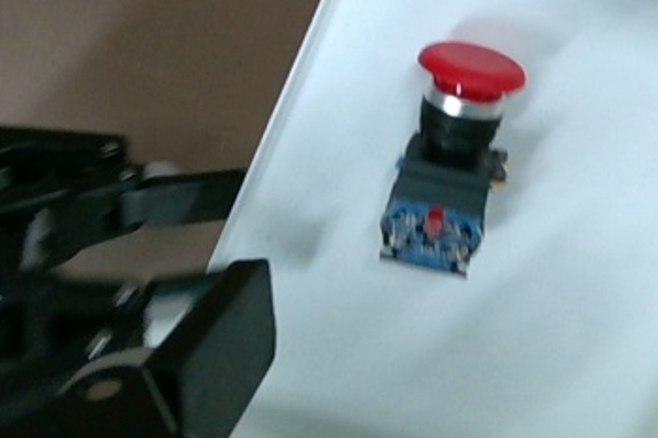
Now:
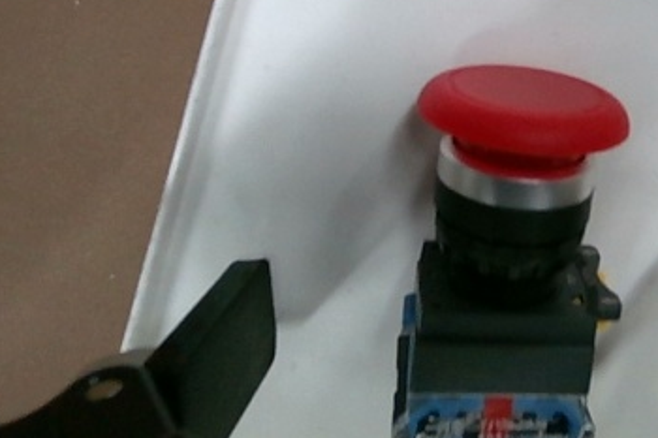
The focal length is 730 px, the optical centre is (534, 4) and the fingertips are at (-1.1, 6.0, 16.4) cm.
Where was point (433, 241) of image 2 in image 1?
[417, 128]
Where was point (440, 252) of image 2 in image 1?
[418, 133]
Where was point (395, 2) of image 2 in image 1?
[424, 0]
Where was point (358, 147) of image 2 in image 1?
[394, 74]
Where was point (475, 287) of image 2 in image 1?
[433, 152]
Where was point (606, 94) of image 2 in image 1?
[517, 65]
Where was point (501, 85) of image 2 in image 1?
[463, 54]
